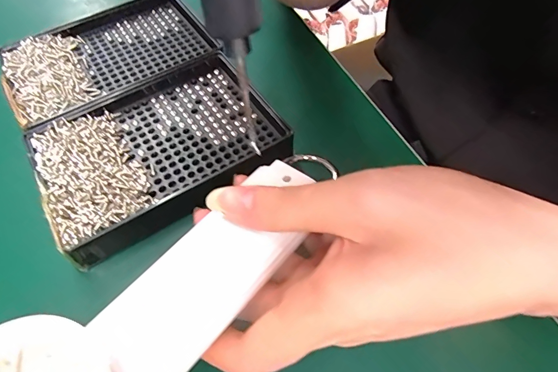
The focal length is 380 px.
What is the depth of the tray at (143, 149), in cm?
22.4
